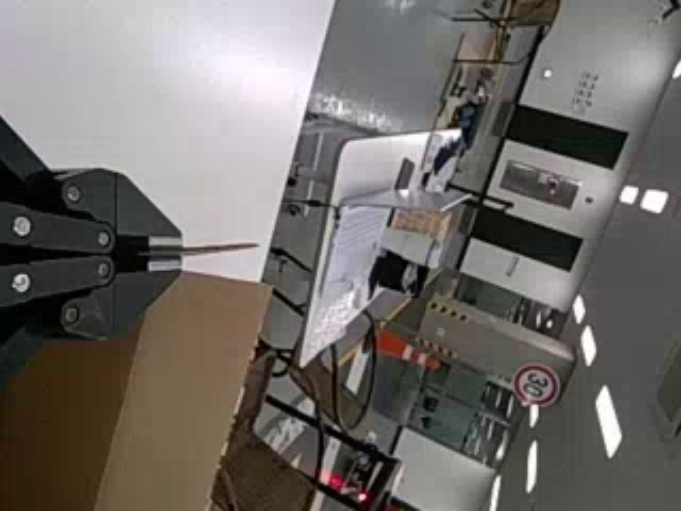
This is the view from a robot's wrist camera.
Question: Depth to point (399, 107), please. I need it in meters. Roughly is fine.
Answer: 3.3 metres

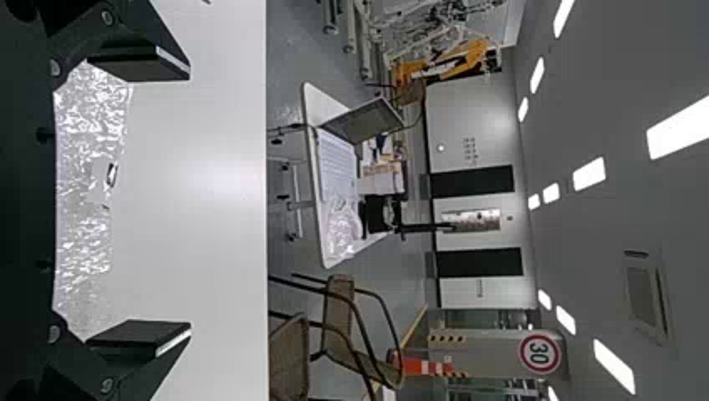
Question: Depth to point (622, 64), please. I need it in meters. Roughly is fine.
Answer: 3.6 metres

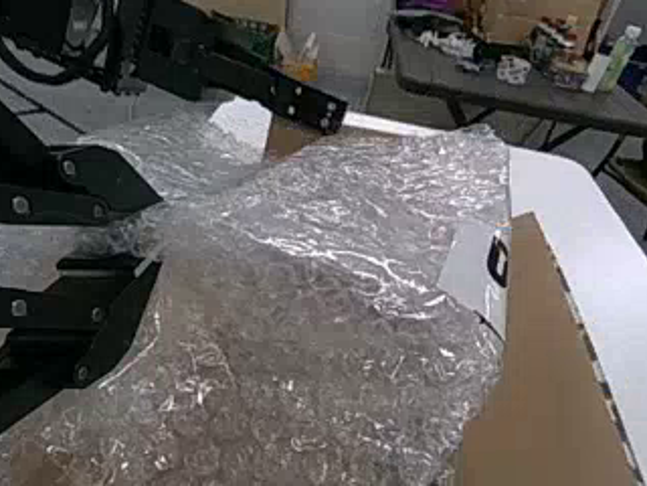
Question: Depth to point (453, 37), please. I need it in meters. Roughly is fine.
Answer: 1.4 metres

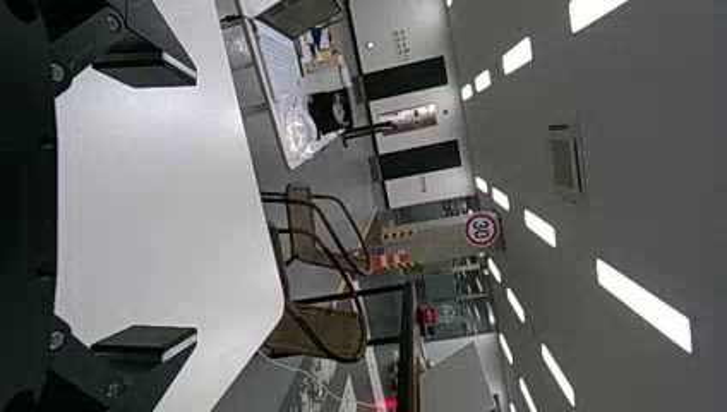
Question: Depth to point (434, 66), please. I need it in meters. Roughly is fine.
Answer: 9.9 metres

